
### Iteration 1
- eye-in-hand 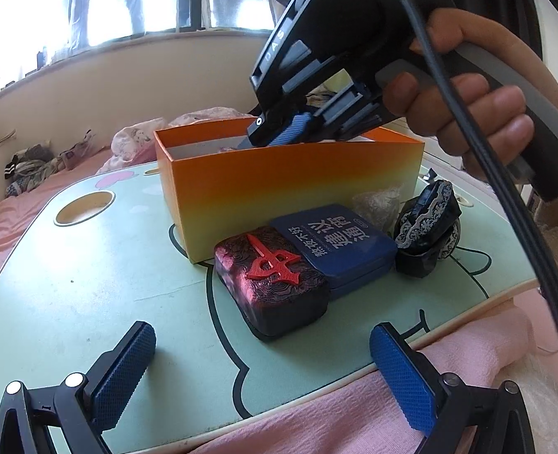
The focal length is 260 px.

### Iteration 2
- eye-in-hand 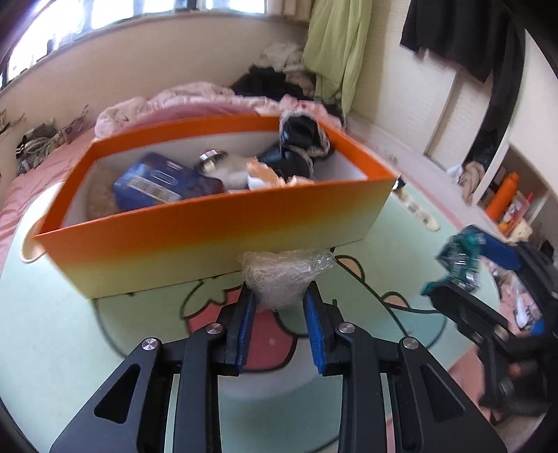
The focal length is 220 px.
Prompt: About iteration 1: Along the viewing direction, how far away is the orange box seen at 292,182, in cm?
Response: 15.9 cm.

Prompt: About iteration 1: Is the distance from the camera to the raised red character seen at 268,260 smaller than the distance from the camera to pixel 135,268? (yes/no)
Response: Yes.

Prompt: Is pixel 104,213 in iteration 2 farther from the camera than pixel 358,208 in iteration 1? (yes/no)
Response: No.

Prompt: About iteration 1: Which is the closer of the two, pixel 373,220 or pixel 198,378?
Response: Pixel 198,378.

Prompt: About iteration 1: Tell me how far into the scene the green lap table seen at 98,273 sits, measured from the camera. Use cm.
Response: 14.1 cm.

